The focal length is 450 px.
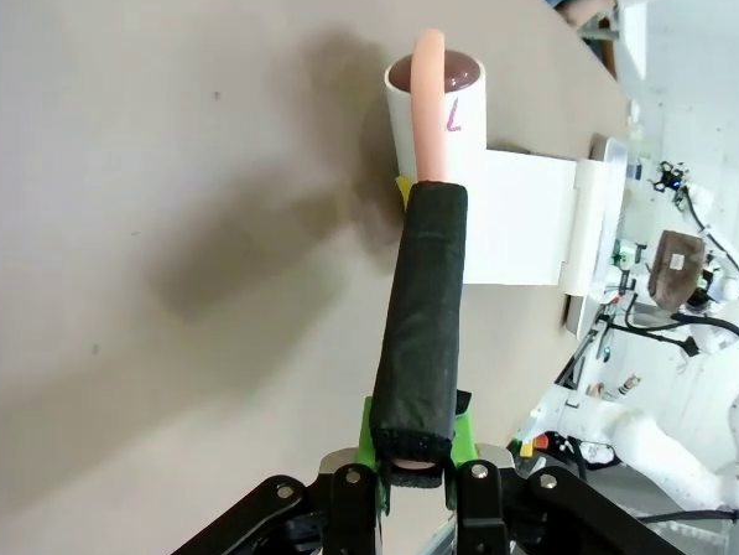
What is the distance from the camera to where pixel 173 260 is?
0.15 m

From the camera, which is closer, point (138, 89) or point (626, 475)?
point (138, 89)

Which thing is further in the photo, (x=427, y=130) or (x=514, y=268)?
(x=514, y=268)

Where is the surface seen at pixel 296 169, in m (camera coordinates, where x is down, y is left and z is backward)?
(-0.046, 0.031, -0.187)

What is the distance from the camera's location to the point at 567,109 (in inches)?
19.18

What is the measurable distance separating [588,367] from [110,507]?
7.716 ft

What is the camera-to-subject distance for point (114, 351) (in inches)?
5.47

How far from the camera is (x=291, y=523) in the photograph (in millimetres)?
87

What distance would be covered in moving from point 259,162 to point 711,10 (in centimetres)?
393.2

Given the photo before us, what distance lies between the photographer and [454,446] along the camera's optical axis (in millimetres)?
108

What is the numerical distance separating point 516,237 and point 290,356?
0.657 ft

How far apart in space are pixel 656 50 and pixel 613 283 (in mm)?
2340

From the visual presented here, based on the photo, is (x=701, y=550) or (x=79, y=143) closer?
(x=79, y=143)

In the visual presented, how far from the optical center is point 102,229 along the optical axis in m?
0.13

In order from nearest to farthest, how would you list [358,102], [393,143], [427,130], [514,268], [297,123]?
1. [427,130]
2. [297,123]
3. [358,102]
4. [393,143]
5. [514,268]

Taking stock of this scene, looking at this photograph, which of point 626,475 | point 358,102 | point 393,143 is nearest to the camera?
point 358,102

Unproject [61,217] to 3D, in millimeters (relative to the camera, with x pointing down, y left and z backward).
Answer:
(-18, 95, -114)

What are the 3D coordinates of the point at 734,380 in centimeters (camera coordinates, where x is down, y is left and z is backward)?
(85.2, -298.4, -273.2)

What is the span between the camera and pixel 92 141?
116 millimetres

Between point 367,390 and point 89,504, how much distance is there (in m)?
0.18

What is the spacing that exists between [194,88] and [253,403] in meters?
0.14

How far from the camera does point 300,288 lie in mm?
206

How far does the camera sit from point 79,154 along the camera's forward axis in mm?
114
